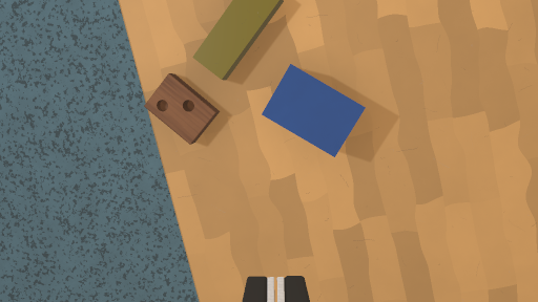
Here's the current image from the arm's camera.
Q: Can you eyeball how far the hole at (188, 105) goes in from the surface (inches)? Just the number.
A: 0.7
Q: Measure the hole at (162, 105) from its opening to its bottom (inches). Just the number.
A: 0.4
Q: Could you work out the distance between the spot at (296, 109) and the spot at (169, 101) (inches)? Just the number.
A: 5.2
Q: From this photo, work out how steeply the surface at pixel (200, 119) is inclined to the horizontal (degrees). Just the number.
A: 1
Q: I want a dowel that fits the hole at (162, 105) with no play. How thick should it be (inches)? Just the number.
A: 0.5
